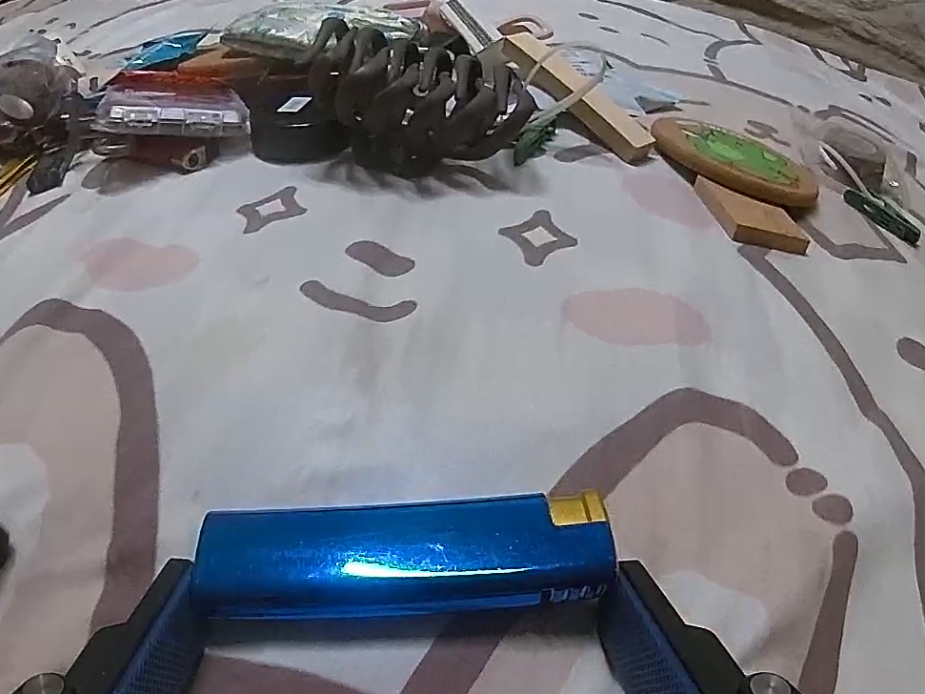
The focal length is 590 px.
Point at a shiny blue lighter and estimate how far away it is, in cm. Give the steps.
Position in the image: (488, 550)
Endpoints: (399, 504), (405, 614)
Apparent size = √((405 - 399)² + (614 - 504)²) = 110 px
True size ≈ 2.1 cm
Distance = focal length × true size / apparent size = 590 × 2.1 / 110 = 11.3 cm
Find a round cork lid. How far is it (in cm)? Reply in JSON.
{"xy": [721, 154], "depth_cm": 24.1}
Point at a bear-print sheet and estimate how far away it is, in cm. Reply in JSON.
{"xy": [869, 456], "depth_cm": 13.5}
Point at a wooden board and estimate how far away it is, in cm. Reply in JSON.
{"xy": [747, 219], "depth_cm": 20.7}
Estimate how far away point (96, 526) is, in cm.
12.2
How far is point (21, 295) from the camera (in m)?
0.178
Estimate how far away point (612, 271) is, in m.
0.186
